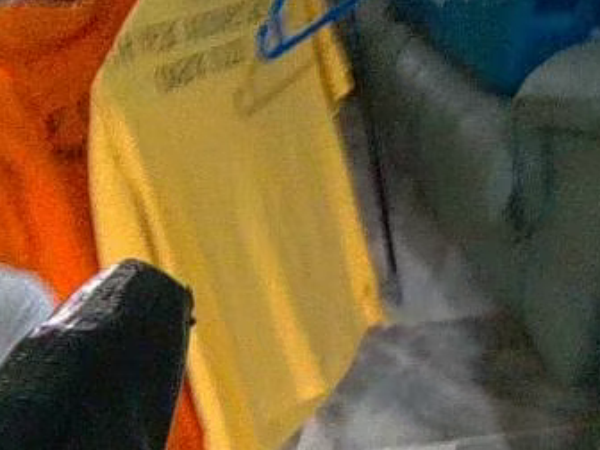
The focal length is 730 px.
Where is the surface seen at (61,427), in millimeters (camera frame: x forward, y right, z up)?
(66, -21, -18)

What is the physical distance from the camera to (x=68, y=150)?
0.72m

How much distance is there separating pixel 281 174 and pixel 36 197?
10.79 inches

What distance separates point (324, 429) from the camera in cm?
110.6

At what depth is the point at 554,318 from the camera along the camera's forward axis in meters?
1.01

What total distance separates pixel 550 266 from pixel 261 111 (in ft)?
1.52

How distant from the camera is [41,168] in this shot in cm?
69.9

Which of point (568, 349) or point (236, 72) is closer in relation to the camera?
point (236, 72)

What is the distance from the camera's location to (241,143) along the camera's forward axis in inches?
31.33

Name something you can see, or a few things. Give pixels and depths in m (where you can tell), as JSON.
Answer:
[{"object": "bare blue hanger", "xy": [300, 34]}, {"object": "yellow shirt", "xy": [215, 204], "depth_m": 0.764}]

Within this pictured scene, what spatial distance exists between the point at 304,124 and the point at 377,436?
49.0cm

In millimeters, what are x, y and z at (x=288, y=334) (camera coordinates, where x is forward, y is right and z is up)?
(907, -13, -138)

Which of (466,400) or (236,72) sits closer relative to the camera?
(236,72)

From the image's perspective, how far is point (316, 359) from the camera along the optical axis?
38.16 inches

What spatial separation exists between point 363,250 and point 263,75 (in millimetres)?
339

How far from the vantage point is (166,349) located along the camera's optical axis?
9.1 cm

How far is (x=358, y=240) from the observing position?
103.0 centimetres

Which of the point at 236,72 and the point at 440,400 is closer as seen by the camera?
the point at 236,72
